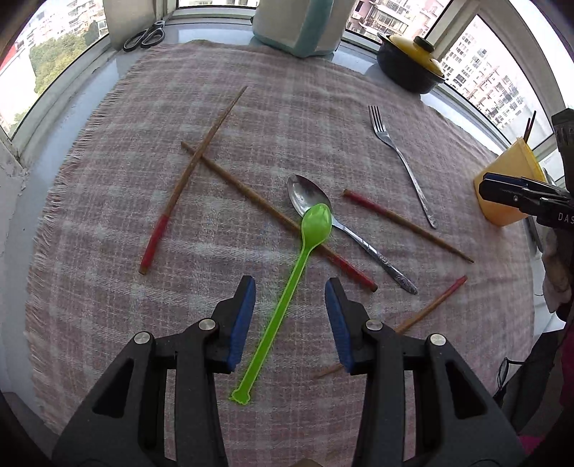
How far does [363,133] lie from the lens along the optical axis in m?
0.248

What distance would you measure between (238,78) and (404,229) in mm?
271

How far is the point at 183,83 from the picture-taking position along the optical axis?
0.213m

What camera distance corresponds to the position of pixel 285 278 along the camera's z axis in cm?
16.4

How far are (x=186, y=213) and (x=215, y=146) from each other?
71mm

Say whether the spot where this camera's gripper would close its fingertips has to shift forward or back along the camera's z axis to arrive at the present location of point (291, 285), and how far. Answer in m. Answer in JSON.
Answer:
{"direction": "forward", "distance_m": 0.032}

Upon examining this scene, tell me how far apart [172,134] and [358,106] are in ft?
0.801

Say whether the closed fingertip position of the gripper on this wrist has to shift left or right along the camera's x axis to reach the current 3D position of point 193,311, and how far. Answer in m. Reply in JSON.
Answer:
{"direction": "left", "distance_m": 0.067}

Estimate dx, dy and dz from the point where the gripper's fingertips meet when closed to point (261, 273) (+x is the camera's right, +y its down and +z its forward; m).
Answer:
(-0.020, 0.000, 0.031)

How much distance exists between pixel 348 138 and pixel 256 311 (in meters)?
0.209

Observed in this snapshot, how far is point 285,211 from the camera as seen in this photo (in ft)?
0.604

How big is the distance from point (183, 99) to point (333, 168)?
7.45 inches

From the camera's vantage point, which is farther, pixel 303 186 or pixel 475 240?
pixel 475 240

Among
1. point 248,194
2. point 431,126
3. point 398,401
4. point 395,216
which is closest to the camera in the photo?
point 398,401

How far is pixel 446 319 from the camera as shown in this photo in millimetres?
187

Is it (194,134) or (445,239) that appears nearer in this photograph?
(194,134)

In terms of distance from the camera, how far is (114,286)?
0.417 ft

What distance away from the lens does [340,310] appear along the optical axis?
8.8 centimetres

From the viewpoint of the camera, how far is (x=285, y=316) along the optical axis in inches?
6.07

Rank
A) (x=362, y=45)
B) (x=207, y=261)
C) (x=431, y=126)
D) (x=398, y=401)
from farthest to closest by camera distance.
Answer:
(x=362, y=45) > (x=431, y=126) > (x=207, y=261) > (x=398, y=401)

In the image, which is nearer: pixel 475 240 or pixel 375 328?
pixel 375 328

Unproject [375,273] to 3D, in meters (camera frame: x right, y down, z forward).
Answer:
(0.079, 0.042, 0.184)

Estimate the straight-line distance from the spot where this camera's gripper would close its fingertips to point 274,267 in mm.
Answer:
36

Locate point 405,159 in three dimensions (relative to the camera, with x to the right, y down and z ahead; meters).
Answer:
(0.154, -0.088, 0.252)

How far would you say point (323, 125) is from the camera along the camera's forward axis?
23.5 centimetres

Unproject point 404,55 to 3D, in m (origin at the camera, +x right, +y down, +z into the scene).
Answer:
(0.226, -0.332, 0.287)

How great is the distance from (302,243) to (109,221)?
0.167 meters
